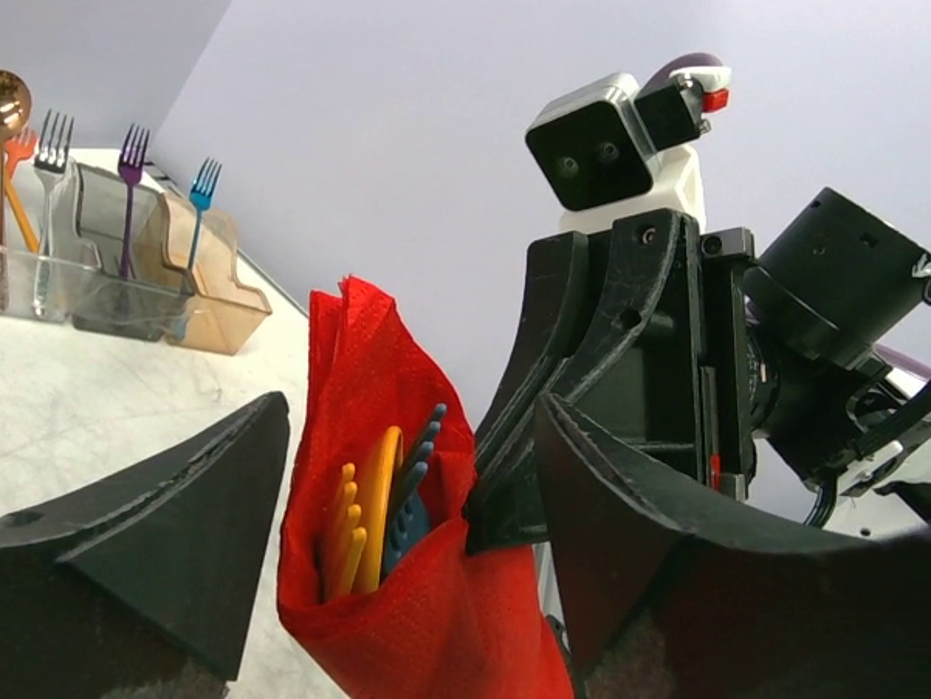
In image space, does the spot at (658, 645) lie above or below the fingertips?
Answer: Below.
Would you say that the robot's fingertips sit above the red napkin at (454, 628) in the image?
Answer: Yes.
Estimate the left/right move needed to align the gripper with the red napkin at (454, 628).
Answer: 1.0 centimeters right.
